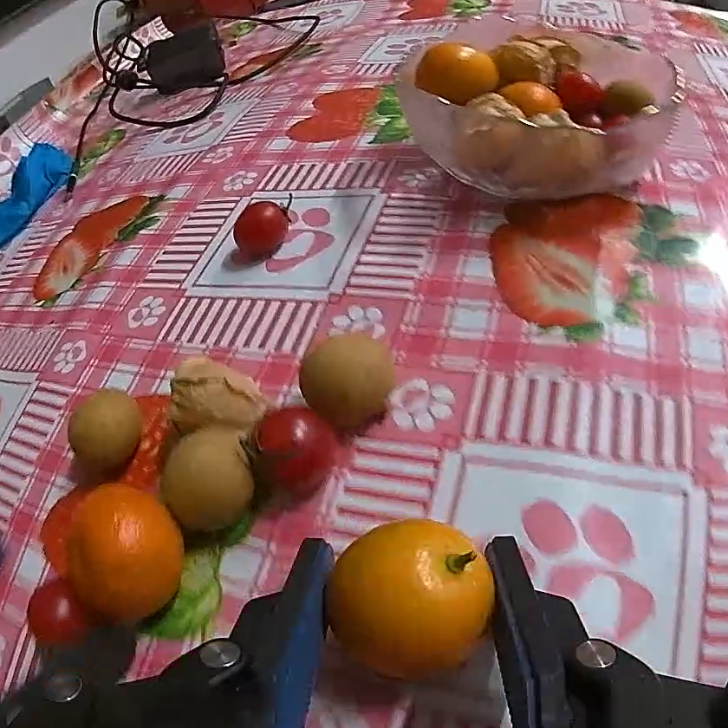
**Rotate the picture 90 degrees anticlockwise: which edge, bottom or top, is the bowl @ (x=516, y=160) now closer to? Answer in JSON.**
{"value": "top"}

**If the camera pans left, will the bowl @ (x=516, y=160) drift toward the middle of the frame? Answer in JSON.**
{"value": "no"}

